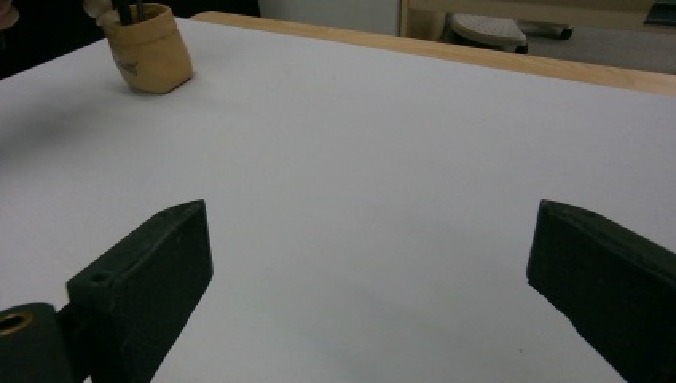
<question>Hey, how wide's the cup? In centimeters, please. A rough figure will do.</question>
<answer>7</answer>
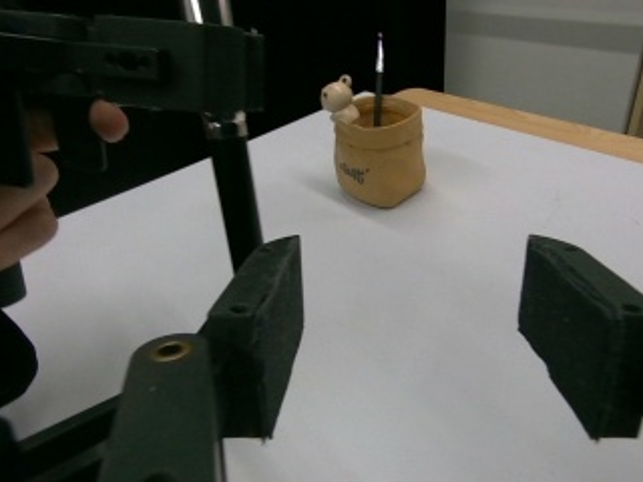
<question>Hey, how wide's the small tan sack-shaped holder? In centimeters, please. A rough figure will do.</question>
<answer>8</answer>
